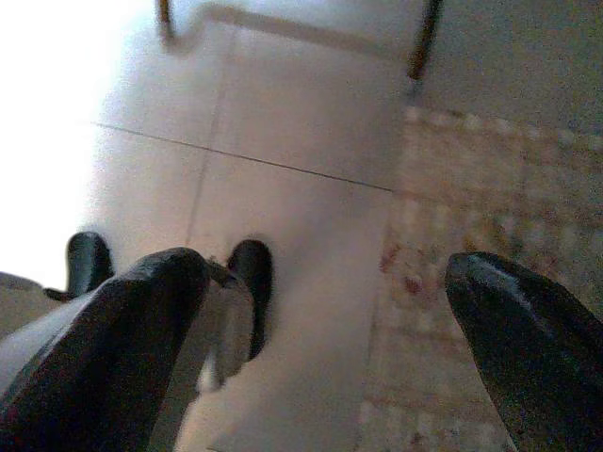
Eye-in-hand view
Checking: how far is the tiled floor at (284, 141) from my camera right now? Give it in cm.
63.4

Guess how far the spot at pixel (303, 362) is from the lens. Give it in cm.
62.1

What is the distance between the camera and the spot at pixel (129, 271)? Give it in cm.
7.9

